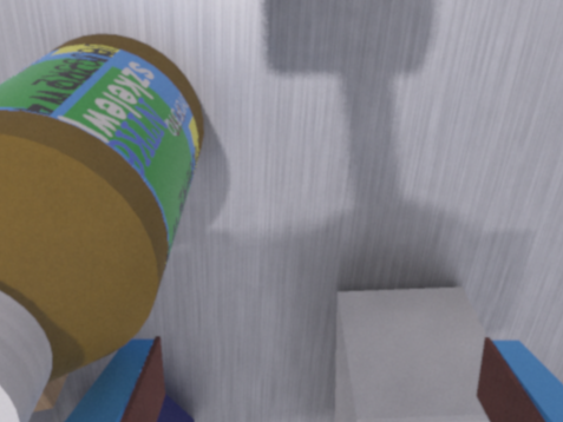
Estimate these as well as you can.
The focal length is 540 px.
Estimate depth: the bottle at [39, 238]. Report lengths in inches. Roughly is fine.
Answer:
3 in.
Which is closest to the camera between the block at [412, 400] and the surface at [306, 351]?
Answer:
The block at [412, 400].
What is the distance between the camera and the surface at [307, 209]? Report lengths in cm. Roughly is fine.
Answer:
19 cm.
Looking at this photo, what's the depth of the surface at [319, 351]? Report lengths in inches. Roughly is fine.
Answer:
9 in.
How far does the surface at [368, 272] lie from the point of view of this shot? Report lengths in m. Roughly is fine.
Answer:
0.21 m.
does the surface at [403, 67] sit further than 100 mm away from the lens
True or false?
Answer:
True.
